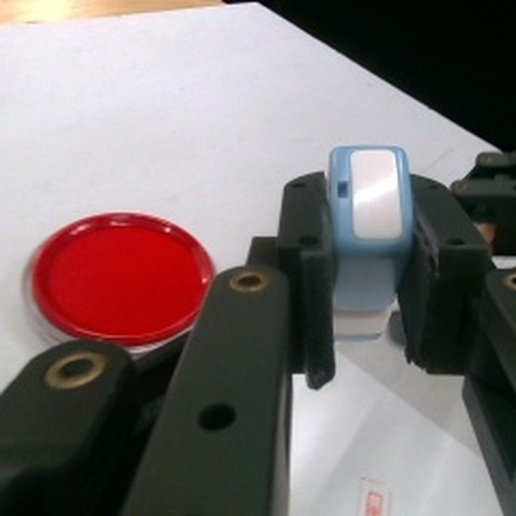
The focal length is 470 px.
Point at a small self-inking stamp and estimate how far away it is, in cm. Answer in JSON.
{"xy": [370, 207], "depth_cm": 9.9}
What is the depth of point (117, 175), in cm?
26.9
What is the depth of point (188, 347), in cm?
6.3
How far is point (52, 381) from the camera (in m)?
0.06
